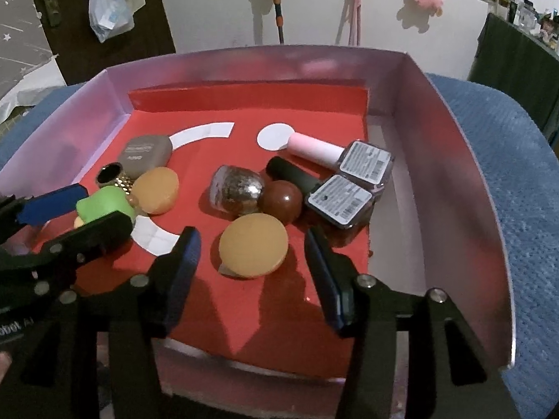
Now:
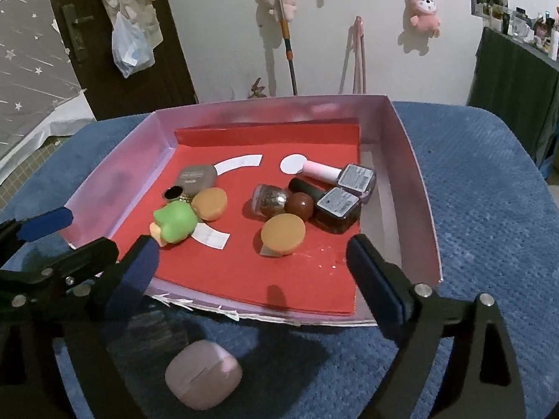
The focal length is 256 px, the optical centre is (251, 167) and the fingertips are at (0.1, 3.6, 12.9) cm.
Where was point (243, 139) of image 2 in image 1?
[211, 101]
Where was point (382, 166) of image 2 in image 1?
[397, 147]
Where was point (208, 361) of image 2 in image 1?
out of view
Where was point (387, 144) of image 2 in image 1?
[403, 117]
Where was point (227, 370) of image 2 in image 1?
out of view
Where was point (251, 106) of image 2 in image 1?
[224, 59]
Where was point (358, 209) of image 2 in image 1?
[369, 212]
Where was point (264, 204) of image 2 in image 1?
[227, 196]
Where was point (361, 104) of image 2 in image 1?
[370, 63]
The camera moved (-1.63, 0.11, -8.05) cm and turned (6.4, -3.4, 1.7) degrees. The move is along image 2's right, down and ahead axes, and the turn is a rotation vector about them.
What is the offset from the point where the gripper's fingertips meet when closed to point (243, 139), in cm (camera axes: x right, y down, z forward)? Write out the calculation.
Match in image 1: (211, 101)
Lens distortion: too large to triangulate
Estimated depth ≈ 33.4 cm
Right of the camera = (x - centre x) × depth / focal length = (243 - 251) × 33.4 / 256 = -1.0 cm
Down from the camera = (y - centre y) × depth / focal length = (139 - 167) × 33.4 / 256 = -3.7 cm
From the fingertips = (right, down, depth) - fingertips = (-1.0, -3.7, 33.4) - (0.1, 3.6, 12.9) = (-1.1, -7.3, 20.5) cm
Is that point where the fingertips would close? no
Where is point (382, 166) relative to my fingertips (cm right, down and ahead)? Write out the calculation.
Match in image 1: (397, 147)
Lens distortion: large, but it mostly cancels out here
With the camera's turn undone = (397, 147) rotated by (-6.4, 3.4, -1.7) degrees = (417, 171)
Shift in x = 417 - 382 = 35 px
Pixels from centre = 417 - 251 = 166 px
Depth = (focal length × move right - pixels from centre × move ahead) / shift = (256 × (-1.63) - 166 × (-8.05)) / 35 = (-417.28 - (-1336.3)) / 35 = 919.02 / 35 = 26.3 cm
Right of the camera ≈ 14.8 cm
Down from the camera ≈ 0.0 cm
From the fingertips = (right, down, depth) - fingertips = (14.8, 0.0, 26.3) - (0.1, 3.6, 12.9) = (14.7, -3.6, 13.4) cm
Is that point where the fingertips would close? no
